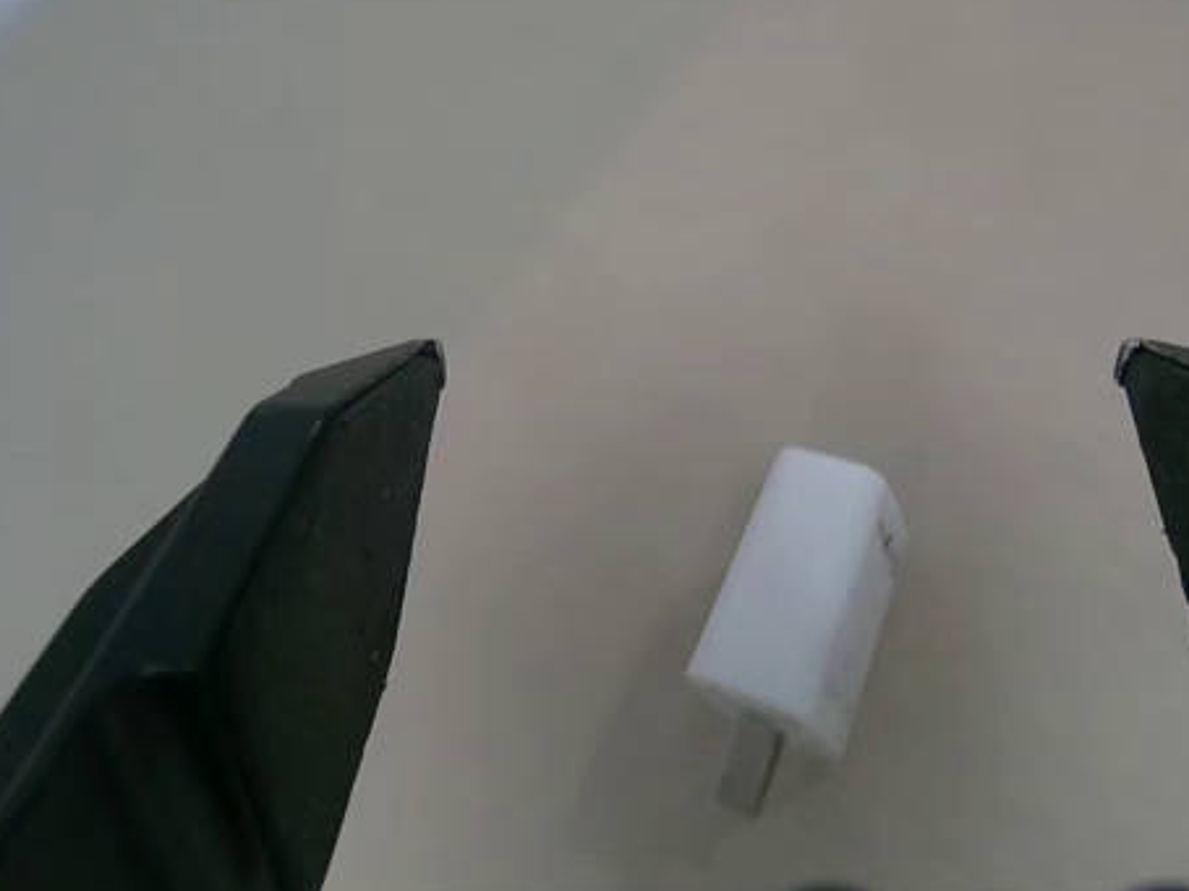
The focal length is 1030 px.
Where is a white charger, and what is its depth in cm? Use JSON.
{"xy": [803, 604], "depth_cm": 17.3}
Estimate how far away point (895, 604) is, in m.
0.193
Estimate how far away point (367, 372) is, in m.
0.090
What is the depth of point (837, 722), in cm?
17.7
